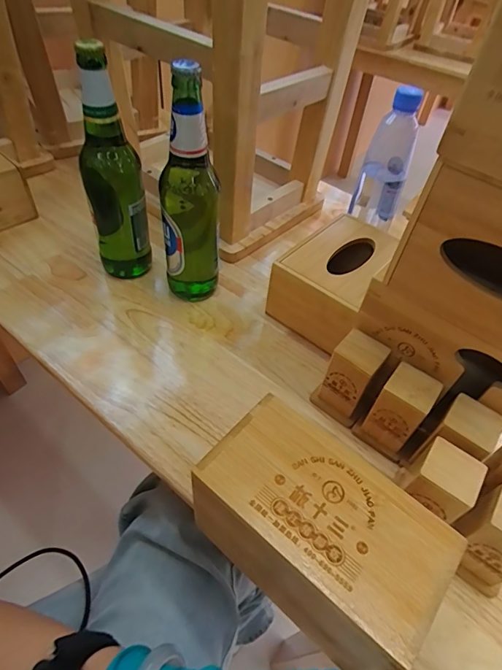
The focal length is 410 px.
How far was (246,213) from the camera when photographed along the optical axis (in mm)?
583

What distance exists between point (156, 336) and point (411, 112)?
1.378 ft

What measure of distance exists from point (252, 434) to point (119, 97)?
537mm

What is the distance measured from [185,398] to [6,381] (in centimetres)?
98.5

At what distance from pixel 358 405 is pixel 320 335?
99mm

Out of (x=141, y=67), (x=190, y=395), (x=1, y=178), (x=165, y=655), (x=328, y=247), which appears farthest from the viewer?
(x=141, y=67)

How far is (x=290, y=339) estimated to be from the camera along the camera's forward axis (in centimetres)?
51.2

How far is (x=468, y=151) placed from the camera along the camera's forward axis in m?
0.266

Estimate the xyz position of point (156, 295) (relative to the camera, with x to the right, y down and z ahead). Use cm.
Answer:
(-12.6, -5.3, 54.0)

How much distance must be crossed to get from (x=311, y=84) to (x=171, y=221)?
0.271m

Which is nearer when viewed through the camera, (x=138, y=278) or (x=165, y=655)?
(x=165, y=655)

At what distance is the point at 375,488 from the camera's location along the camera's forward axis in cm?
27.1

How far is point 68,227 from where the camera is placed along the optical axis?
0.616 metres

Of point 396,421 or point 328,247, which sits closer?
point 396,421

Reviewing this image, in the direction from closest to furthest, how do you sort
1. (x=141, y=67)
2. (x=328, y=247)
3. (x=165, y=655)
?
1. (x=165, y=655)
2. (x=328, y=247)
3. (x=141, y=67)

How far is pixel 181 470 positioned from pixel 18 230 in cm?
45.3

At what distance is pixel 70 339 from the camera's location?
47.8 centimetres

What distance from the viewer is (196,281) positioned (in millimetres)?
532

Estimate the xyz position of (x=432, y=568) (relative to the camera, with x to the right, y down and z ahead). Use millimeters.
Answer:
(107, 138, 240)

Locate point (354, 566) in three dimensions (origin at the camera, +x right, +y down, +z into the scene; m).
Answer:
(0.061, 0.136, 0.238)

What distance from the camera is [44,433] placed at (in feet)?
3.972

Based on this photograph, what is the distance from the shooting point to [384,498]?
267 mm

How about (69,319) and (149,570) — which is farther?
(69,319)
